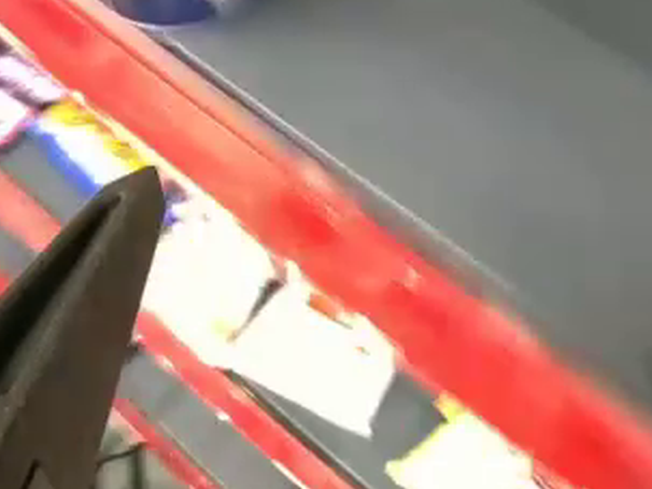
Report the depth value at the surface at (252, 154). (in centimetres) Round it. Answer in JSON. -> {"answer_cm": 27}
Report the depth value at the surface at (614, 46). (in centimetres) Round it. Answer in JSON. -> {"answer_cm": 30}
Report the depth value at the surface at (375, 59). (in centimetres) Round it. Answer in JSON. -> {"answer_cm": 29}
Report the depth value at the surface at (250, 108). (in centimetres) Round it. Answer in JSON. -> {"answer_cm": 27}
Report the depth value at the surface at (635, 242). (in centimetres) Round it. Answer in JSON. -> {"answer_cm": 25}
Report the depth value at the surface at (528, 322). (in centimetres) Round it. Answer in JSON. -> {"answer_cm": 23}
